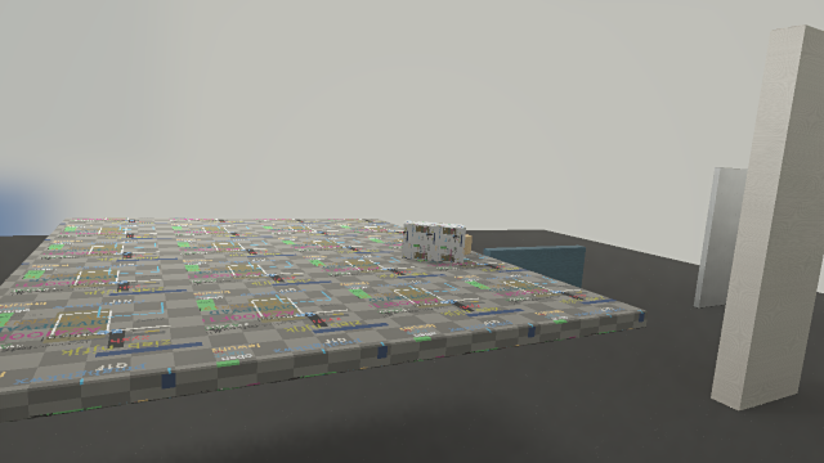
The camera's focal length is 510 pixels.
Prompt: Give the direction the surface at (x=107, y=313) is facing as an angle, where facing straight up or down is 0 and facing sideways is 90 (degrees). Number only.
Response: 0

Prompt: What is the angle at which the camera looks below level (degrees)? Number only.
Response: 8

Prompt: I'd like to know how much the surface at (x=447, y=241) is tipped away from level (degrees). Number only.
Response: 90

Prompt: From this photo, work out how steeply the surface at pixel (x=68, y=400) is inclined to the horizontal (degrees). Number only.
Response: 90

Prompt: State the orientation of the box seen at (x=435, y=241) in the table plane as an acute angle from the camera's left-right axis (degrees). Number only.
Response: 4

